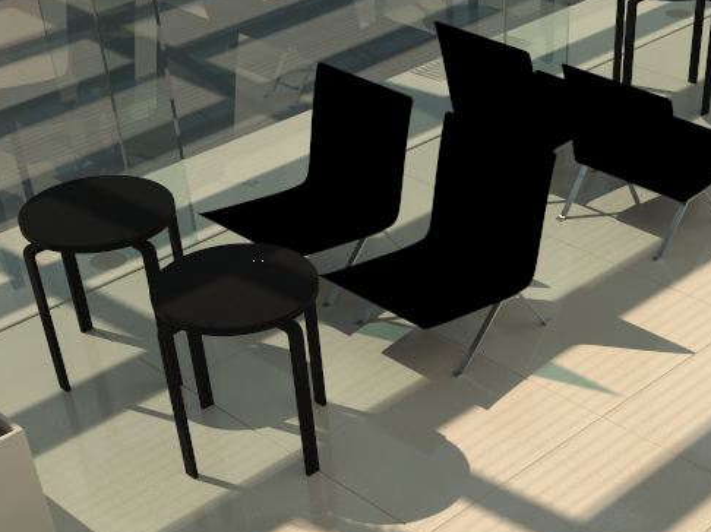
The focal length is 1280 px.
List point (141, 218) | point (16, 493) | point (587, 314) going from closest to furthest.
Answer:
point (16, 493) → point (141, 218) → point (587, 314)

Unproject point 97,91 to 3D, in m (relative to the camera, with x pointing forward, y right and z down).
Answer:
(6.69, -1.23, -0.80)

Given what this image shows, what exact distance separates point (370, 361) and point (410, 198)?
172cm

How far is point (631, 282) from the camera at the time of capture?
22.1 ft

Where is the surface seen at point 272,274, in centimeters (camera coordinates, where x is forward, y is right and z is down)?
(543, -34, 4)

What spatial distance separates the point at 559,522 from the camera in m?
5.10

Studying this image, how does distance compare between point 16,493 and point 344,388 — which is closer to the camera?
point 16,493

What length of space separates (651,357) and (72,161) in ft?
9.77

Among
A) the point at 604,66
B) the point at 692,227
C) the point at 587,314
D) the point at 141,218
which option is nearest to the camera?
the point at 141,218

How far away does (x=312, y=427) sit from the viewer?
5.39 meters

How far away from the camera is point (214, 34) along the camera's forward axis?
7.06 m

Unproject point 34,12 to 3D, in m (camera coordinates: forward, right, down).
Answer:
(6.36, -1.42, -1.08)

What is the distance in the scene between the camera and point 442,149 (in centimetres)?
655

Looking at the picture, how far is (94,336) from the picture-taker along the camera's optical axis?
6.58 m

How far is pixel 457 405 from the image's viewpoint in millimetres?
5871

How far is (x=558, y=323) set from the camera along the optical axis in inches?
253

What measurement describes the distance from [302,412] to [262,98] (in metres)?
2.54

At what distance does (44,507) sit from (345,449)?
1337 millimetres

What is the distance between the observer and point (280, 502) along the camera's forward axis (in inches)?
210

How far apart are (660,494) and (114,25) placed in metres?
3.33

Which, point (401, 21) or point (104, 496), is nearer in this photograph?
point (104, 496)

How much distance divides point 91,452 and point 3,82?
5.77ft
